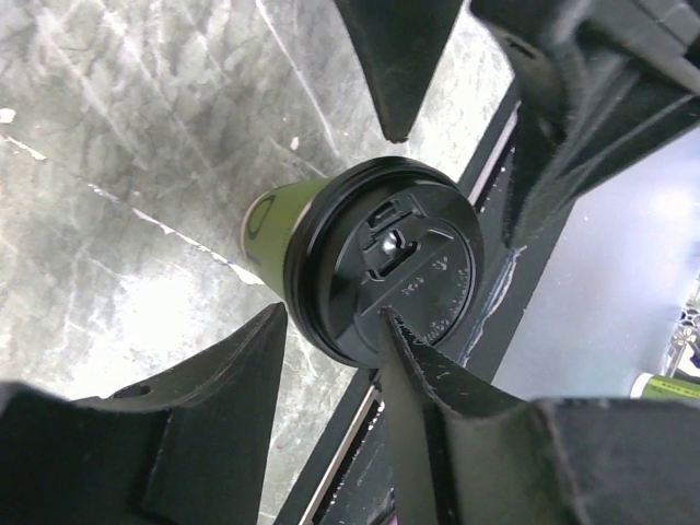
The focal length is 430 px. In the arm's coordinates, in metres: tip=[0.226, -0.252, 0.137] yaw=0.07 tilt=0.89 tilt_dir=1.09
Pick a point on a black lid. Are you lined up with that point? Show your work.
Black lid: pixel (387, 237)
Spot straight below the gripper: (326, 313)
Error right in the image ≈ 0.022 m
Error up in the image ≈ 0.027 m
Image right, in the arm's axes = (cos(yaw), sin(yaw)) = (cos(0.07), sin(0.07)) = (0.998, 0.070)
Image up, in the arm's axes = (-sin(yaw), cos(yaw)) = (-0.070, 0.998)
Move = error right * image right + error up * image up = 0.022 * (0.998, 0.070) + 0.027 * (-0.070, 0.998) = (0.020, 0.028) m
Goal = tip + move = (0.226, -0.252) + (0.020, 0.028) = (0.246, -0.224) m
Length of the move = sqrt(0.020^2 + 0.028^2) = 0.034 m
Lined up (within 0.02 m)? 0.034 >= 0.02, so no
